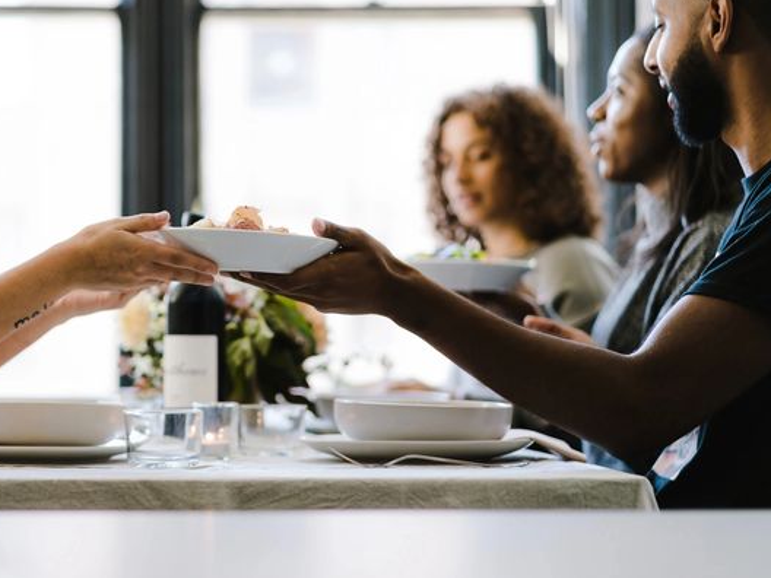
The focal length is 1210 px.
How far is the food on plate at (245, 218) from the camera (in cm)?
167.9
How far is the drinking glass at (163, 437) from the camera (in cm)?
152.3
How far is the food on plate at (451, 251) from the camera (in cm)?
279.9
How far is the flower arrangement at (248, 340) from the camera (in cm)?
230.3
